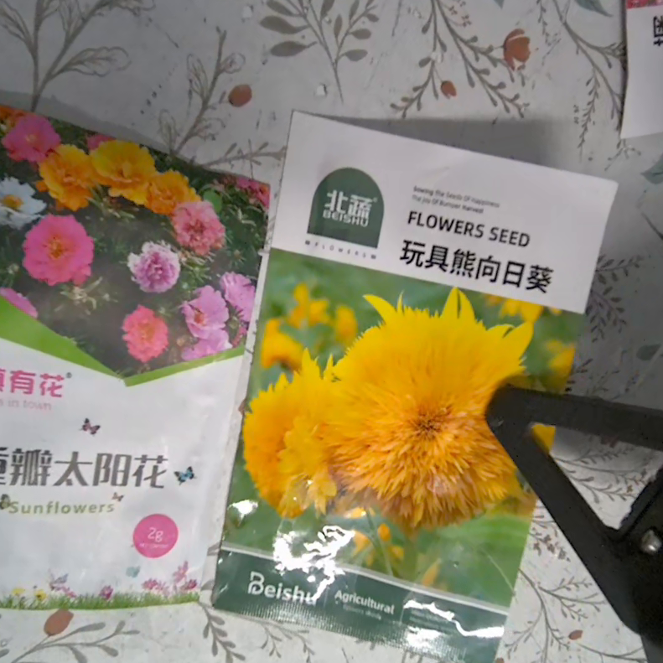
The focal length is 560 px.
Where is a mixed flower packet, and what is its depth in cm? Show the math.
Location: (71, 370)
Opposite edges: (54, 606), (94, 143)
Size in the image = sqrt((94 - 54)**2 + (606 - 143)**2) = 465 px
True size ~ 14.8 cm
Distance from the camera = focal length * true size / size in the image = 560 * 14.8 / 465 = 17.8 cm
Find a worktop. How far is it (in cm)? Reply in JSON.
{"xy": [375, 14], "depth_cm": 18.9}
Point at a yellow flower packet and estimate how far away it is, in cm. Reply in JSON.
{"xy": [402, 406], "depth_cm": 20.4}
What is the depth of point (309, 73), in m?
0.187
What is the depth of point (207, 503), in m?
0.211
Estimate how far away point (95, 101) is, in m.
0.171
